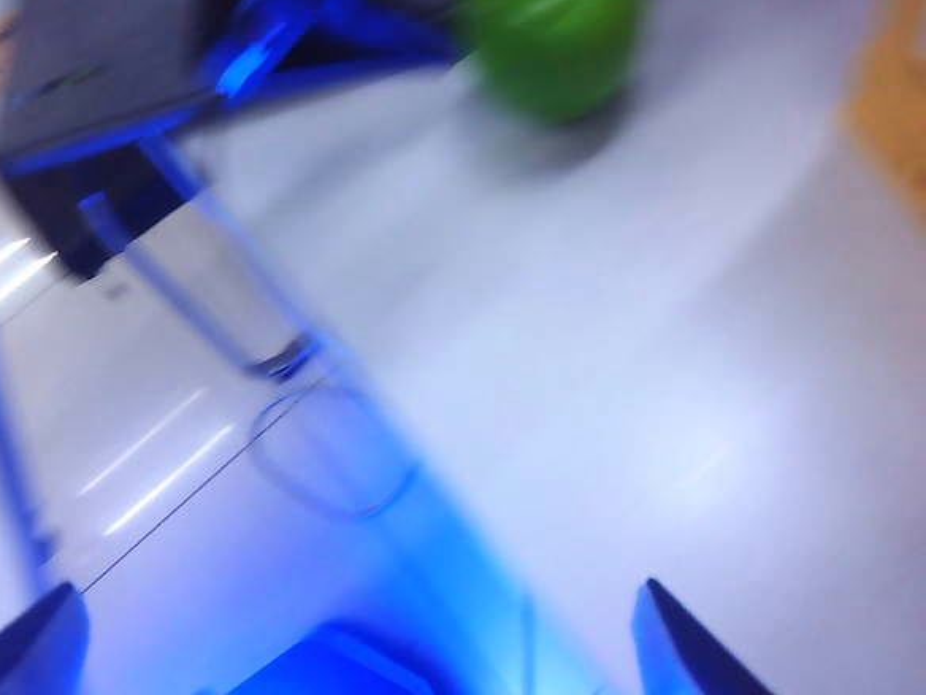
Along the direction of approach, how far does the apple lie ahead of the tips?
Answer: 24.3 centimetres
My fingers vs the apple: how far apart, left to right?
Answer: right: 5.5 centimetres
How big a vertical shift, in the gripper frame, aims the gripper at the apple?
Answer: up: 2.9 centimetres
